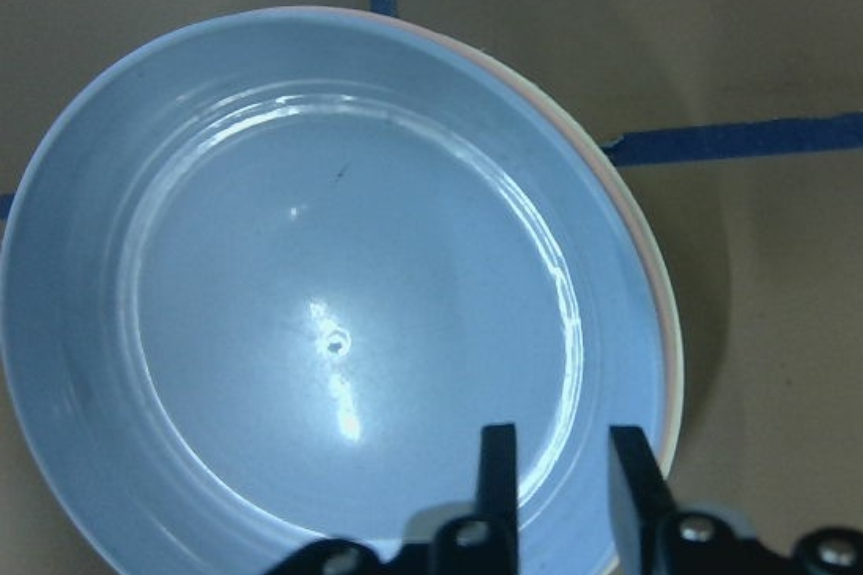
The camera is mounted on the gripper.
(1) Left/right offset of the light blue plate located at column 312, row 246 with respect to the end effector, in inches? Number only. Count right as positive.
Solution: -3
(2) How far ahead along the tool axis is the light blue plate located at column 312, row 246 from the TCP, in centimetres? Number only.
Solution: 8
